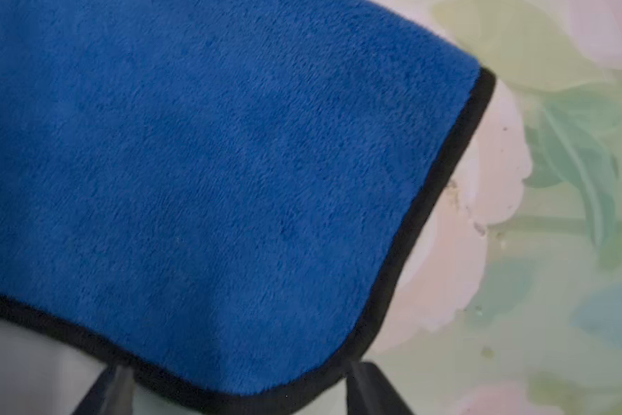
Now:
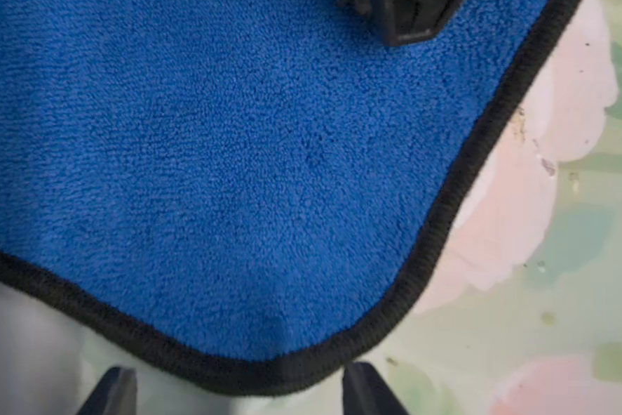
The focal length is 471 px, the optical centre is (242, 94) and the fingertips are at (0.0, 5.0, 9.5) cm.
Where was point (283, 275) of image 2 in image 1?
[267, 324]
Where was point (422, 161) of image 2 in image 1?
[372, 232]
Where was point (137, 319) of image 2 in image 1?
[154, 363]
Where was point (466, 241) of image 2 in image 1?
[414, 292]
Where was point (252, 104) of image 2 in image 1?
[237, 192]
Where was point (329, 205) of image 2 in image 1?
[301, 268]
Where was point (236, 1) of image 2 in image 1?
[222, 112]
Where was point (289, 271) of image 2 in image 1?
[271, 321]
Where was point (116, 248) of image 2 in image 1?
[136, 308]
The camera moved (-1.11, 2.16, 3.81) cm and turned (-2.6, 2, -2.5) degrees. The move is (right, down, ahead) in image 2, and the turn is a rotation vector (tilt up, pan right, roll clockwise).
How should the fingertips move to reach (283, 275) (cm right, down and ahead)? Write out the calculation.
In image 1: (267, 324)
Lens distortion: small
With the camera's turn undone = (267, 324) rotated by (2.6, -2, 2.5) degrees = (241, 298)
Disparity in x = 241 - 283 = -42 px
Pixels from centre = 241 - 242 = -1 px
Depth = (focal length * move right - pixels from centre * move ahead) / disparity = (471 * (-1.11) - (-1) * 3.81) / (-42) = (-522.81 - (-3.81)) / (-42) = -519 / (-42) = 12.4 cm
Right of the camera ~ 1.1 cm
Down from the camera ~ 4.4 cm
Offset = (right, down, depth) - fingertips = (1.1, 4.4, 12.4) - (0.0, 5.0, 9.5) = (1.1, -0.6, 2.9) cm
Between the fingers? no
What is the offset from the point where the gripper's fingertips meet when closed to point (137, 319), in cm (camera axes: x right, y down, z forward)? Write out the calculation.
In image 1: (154, 363)
Lens distortion: small, but non-square pixels can throw off triangulation
Estimated depth ~ 13.1 cm
Right of the camera ~ -2.9 cm
Down from the camera ~ 5.8 cm
Offset = (right, down, depth) - fingertips = (-2.9, 5.8, 13.1) - (0.0, 5.0, 9.5) = (-2.9, 0.8, 3.6) cm
Between the fingers? no
